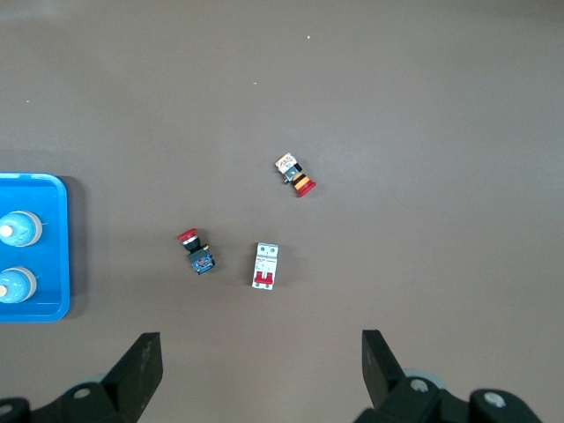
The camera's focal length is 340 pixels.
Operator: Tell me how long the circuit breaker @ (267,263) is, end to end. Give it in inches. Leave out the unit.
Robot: 3.1
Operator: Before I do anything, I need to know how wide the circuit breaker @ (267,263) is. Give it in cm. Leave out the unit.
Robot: 3.7
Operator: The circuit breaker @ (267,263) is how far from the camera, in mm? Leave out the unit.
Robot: 571
